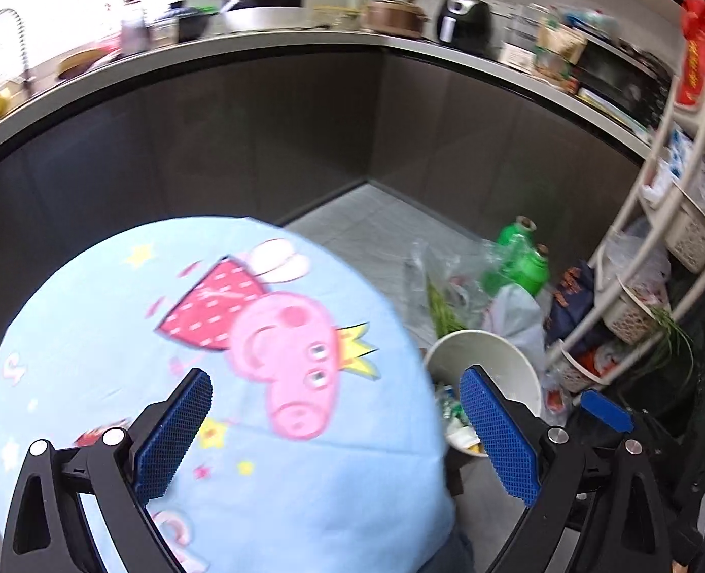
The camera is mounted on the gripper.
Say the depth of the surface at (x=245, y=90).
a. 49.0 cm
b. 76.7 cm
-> b. 76.7 cm
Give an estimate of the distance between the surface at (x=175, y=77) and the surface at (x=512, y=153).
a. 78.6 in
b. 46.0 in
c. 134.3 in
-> b. 46.0 in
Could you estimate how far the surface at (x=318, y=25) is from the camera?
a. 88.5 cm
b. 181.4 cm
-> a. 88.5 cm
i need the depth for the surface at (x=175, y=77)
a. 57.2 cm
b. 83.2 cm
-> a. 57.2 cm
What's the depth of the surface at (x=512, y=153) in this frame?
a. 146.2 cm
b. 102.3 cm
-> b. 102.3 cm
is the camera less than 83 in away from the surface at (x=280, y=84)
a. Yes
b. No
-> a. Yes
